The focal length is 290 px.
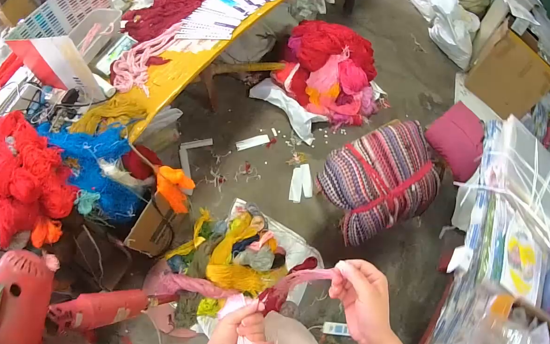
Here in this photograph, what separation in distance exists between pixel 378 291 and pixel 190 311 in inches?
37.33

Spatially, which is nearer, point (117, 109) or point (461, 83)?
point (117, 109)

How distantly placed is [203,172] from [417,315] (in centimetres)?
127.5

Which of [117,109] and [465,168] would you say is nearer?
[117,109]

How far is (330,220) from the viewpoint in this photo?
1317mm

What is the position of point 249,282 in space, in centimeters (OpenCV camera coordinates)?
(-10.2, 45.4, 112.3)

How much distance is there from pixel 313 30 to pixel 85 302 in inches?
51.41

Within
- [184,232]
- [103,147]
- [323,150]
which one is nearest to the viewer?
[103,147]

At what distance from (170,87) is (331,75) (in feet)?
2.50

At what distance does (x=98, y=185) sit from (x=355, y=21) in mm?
1876

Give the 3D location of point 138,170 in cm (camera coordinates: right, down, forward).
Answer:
(-50.9, -1.3, 99.6)

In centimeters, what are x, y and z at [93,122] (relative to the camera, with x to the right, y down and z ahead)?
(-53.8, -16.6, 73.3)

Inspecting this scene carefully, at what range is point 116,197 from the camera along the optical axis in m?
0.78

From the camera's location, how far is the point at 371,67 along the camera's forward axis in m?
1.35

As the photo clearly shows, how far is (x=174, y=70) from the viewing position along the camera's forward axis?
2.947ft

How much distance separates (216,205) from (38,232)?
830 millimetres

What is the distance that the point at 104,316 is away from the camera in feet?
1.57

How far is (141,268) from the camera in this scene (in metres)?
1.15

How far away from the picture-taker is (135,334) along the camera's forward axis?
102.1 cm

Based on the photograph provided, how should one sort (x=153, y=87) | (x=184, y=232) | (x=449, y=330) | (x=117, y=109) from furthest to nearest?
(x=184, y=232)
(x=153, y=87)
(x=117, y=109)
(x=449, y=330)

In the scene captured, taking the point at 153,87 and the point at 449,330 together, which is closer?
the point at 449,330

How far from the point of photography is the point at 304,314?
3.682 ft

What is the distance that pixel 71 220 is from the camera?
0.85 m
